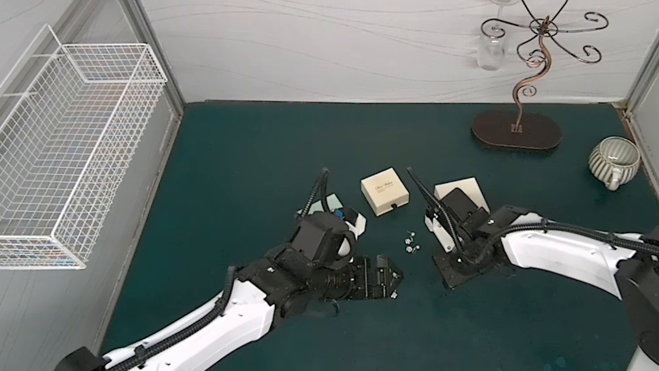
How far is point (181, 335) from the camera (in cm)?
47.9
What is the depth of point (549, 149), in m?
1.131
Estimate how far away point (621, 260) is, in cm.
50.7
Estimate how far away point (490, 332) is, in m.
0.868
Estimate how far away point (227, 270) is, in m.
0.574
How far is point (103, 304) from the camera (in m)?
0.890
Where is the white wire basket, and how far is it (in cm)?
(85, 115), 77.2 cm
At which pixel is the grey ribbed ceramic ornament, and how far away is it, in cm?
(616, 160), 111.0 cm
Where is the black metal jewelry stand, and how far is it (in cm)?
(516, 129), 116.9 cm
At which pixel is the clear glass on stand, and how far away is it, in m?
(490, 51), 1.061 m
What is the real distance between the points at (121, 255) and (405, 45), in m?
0.791
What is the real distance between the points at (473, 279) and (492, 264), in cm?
15.3
